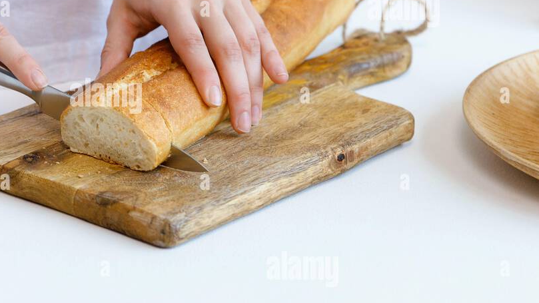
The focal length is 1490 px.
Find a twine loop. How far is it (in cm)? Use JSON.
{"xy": [386, 8], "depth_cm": 127.6}
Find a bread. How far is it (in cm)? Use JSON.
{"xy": [167, 86], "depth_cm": 104.9}
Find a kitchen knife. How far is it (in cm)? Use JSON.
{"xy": [47, 97], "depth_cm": 107.0}
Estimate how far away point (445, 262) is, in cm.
96.3
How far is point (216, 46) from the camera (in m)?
1.071
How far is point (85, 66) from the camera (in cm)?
124.7
